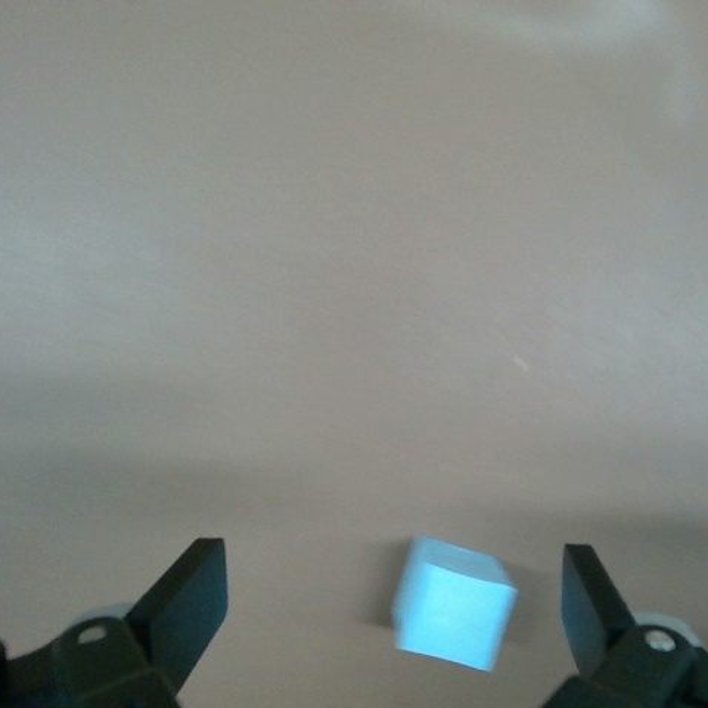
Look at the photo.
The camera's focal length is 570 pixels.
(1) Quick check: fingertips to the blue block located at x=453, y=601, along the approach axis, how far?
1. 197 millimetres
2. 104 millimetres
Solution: 1
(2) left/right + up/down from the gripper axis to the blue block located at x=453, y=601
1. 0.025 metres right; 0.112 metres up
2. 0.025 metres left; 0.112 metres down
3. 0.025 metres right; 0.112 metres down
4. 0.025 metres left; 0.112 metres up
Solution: 3
